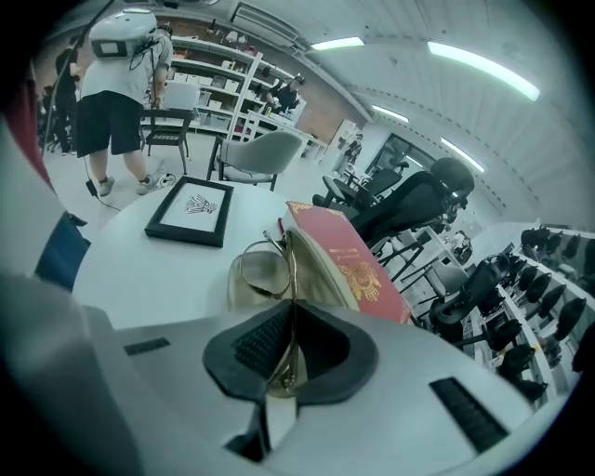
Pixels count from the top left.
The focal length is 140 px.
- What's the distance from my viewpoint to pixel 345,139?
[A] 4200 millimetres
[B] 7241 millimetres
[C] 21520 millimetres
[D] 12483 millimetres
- A
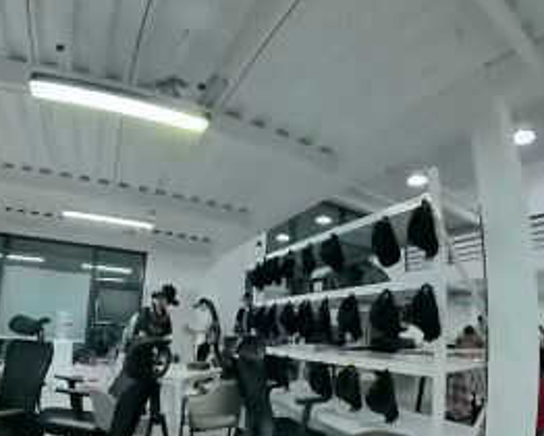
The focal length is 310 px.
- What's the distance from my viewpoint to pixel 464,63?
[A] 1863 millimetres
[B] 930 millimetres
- A
